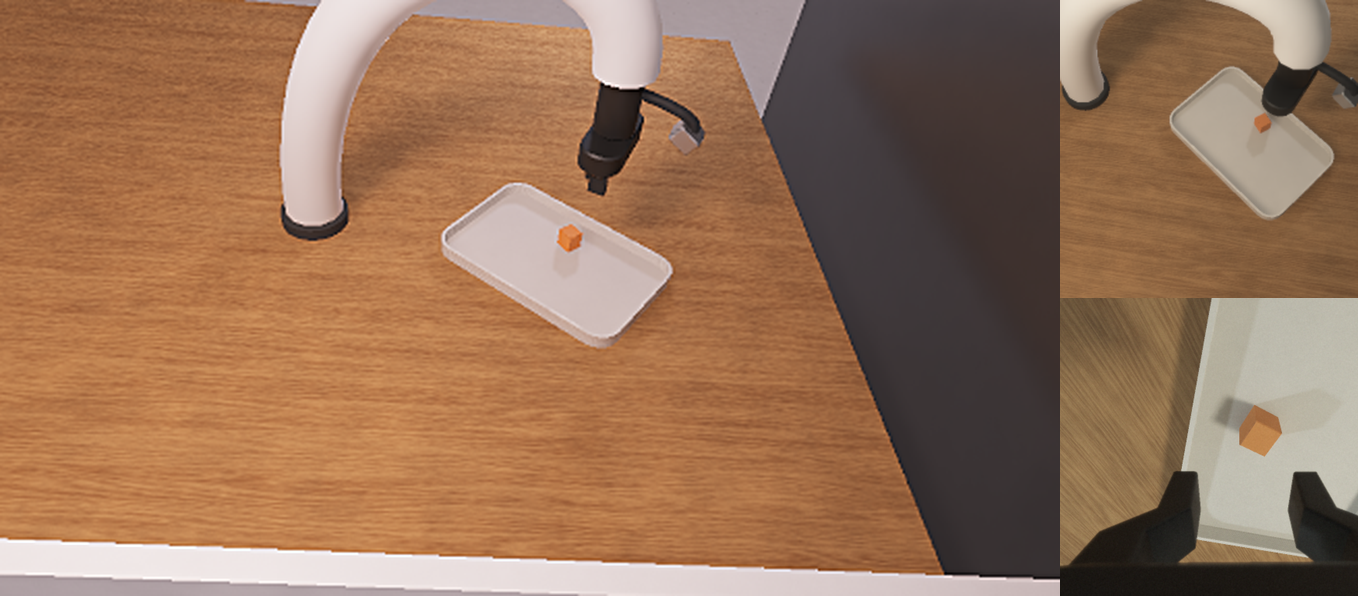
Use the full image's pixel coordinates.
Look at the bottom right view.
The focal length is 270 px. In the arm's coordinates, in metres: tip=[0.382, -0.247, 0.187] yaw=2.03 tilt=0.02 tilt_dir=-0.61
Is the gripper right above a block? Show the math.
Block: at (1259, 431)
Going straight down, the gripper lands at: (1242, 390)
Gap right in the picture ≈ 0.013 m
Gap up in the picture ≈ -0.020 m
Picture right, in the arm's axes = (cos(yaw), sin(yaw)) = (cos(2.03), sin(2.03)) = (-0.443, 0.896)
Picture up, in the arm's axes = (-sin(yaw), cos(yaw)) = (-0.896, -0.443)
Move = gap right × picture right + gap up × picture up = 0.013 × (-0.443, 0.896) + (-0.020) × (-0.896, -0.443) = (0.012, 0.021) m
Target = tip + move = (0.382, -0.247) + (0.012, 0.021) = (0.394, -0.226) m
Distance to move = √(0.012² + 0.021²) = 0.024 m
Lined up (within 0.02 m)? 0.024 ≥ 0.02, so no
